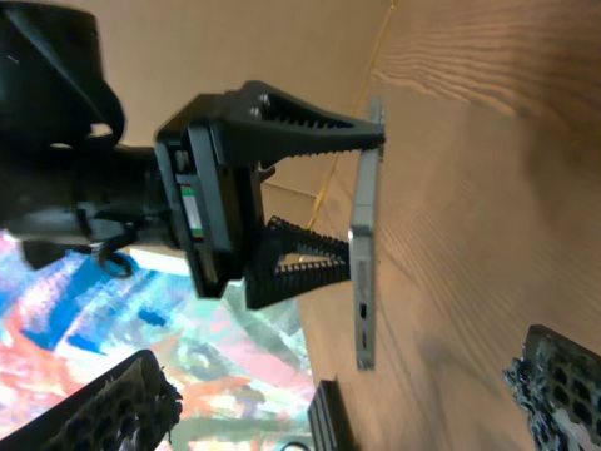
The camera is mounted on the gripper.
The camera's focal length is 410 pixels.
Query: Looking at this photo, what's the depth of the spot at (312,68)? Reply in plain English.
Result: Relative to the camera, the spot at (312,68) sits at a depth of 72.3 centimeters.
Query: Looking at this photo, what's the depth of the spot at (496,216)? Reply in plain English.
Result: Relative to the camera, the spot at (496,216) sits at a depth of 31.8 centimeters.
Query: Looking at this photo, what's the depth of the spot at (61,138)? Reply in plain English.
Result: Relative to the camera, the spot at (61,138) sits at a depth of 22.1 centimeters.
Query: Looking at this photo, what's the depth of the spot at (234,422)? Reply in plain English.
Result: Relative to the camera, the spot at (234,422) sits at a depth of 107.2 centimeters.
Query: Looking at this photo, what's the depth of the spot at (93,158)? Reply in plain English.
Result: Relative to the camera, the spot at (93,158) sits at a depth of 22.3 centimeters.
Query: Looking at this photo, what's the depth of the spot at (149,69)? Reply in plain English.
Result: Relative to the camera, the spot at (149,69) sits at a depth of 70.0 centimeters.
